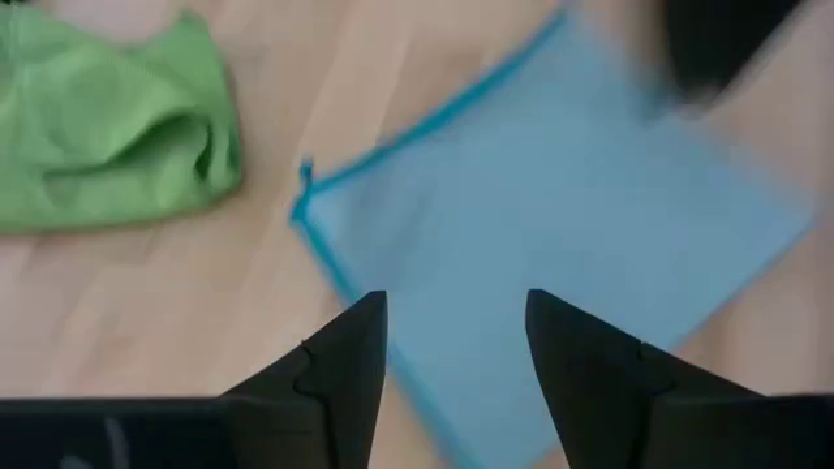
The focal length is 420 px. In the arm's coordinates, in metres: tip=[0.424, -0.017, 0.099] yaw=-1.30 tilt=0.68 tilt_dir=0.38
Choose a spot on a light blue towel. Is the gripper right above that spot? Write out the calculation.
Light blue towel: pixel (566, 196)
Where the gripper would land: (460, 344)
Gap right in the image ≈ 0.059 m
Gap up in the image ≈ 0.077 m
Image right, in the arm's axes = (cos(yaw), sin(yaw)) = (cos(-1.30), sin(-1.30)) = (0.267, -0.964)
Image up, in the arm's axes = (-sin(yaw), cos(yaw)) = (0.964, 0.267)
Move = gap right × image right + gap up × image up = 0.059 × (0.267, -0.964) + 0.077 × (0.964, 0.267) = (0.090, -0.036) m
Target = tip + move = (0.424, -0.017) + (0.090, -0.036) = (0.514, -0.053) m
Length of the move = √(0.090² + (-0.036)²) = 0.097 m
Lined up (within 0.02 m)? 0.097 ≥ 0.02, so no
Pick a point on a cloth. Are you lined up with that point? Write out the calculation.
Cloth: pixel (120, 147)
Where the gripper would land: (460, 344)
Gap right in the image ≈ -0.184 m
Gap up in the image ≈ 0.104 m
Image right, in the arm's axes = (cos(yaw), sin(yaw)) = (cos(-1.30), sin(-1.30)) = (0.267, -0.964)
Image up, in the arm's axes = (-sin(yaw), cos(yaw)) = (0.964, 0.267)
Move = gap right × image right + gap up × image up = -0.184 × (0.267, -0.964) + 0.104 × (0.964, 0.267) = (0.051, 0.205) m
Target = tip + move = (0.424, -0.017) + (0.051, 0.205) = (0.475, 0.188) m
Length of the move = √(0.051² + 0.205²) = 0.211 m
Lined up (within 0.02 m)? 0.211 ≥ 0.02, so no
